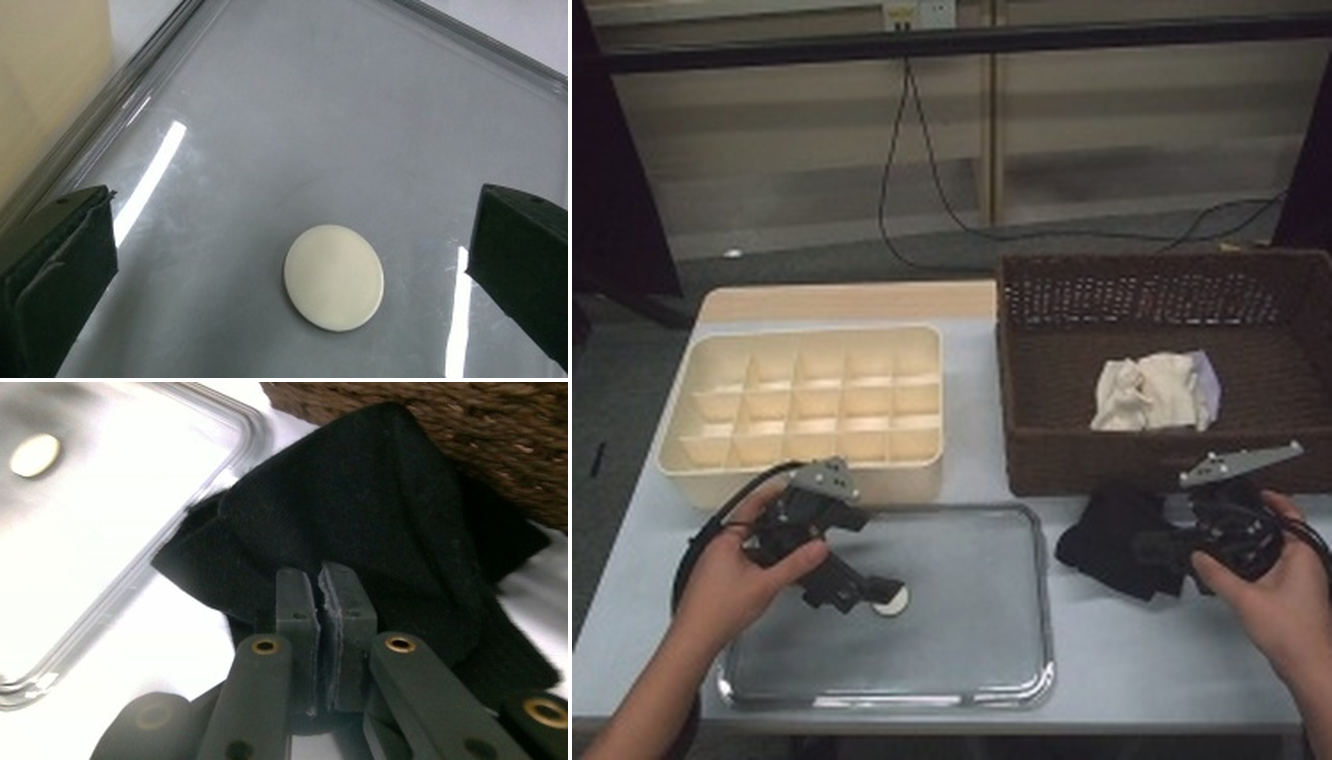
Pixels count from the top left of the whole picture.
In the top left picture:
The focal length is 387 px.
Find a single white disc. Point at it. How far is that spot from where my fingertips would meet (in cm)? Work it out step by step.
Where the fingertips would meet: pixel (287, 201), depth ≈ 11.4 cm
Single white disc: pixel (334, 276), depth ≈ 12.9 cm
Ahead = object depth − fingertip depth = 12.9 − 11.4 = 1.5 cm
Right of the fingertips ≈ 1.8 cm
Down from the fingertips ≈ 2.6 cm
Distance = √(ahead² + right² + down²) = √(1.5² + 1.8² + 2.6²) = 3.5 cm
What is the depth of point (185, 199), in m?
0.134
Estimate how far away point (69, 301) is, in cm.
7.0
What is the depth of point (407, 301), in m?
0.136
